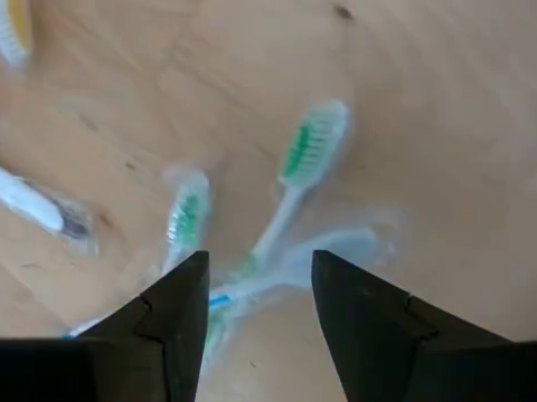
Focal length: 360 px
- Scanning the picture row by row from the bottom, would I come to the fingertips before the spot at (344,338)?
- no
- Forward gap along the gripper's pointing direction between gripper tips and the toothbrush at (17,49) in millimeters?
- 68 mm
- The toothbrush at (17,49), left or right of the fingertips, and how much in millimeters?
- 98 mm left
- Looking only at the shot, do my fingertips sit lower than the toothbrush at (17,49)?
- yes
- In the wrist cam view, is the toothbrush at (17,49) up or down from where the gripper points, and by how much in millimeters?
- 63 mm up
